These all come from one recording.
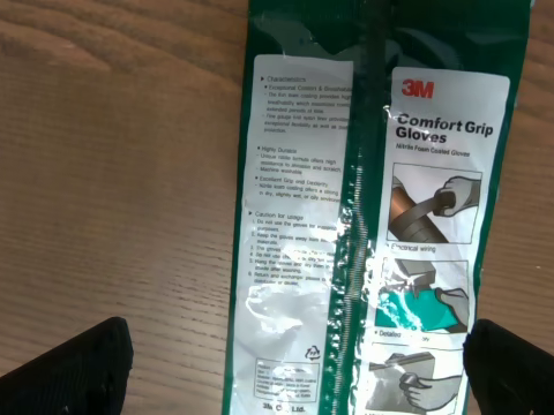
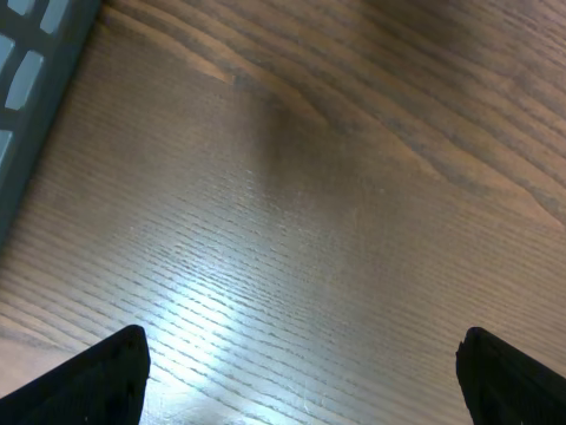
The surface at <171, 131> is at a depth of 9 inches.
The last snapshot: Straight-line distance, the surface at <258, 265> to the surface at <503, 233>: 6 inches.
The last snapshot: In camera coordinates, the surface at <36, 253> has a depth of 9 inches.
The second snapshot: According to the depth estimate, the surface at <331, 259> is 9 inches from the camera.
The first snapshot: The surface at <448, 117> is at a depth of 7 inches.
